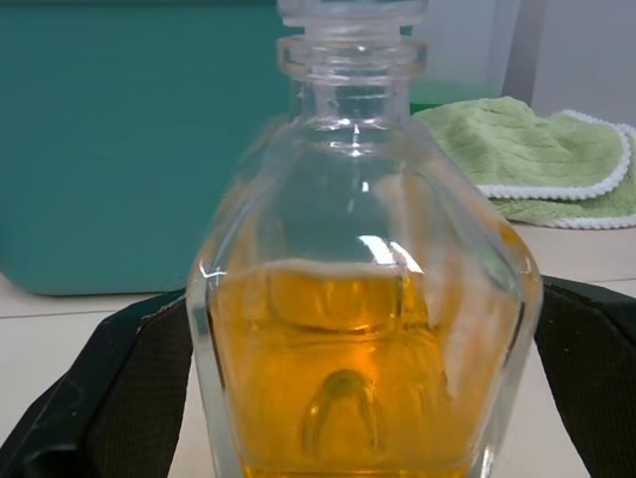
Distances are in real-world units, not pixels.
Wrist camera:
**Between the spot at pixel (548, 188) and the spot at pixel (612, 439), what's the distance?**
about 306 mm

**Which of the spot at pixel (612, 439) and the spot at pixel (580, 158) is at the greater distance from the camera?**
the spot at pixel (580, 158)

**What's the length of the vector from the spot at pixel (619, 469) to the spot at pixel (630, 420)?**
about 8 mm

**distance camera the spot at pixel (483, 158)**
about 350 mm

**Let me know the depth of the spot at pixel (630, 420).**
about 65 mm

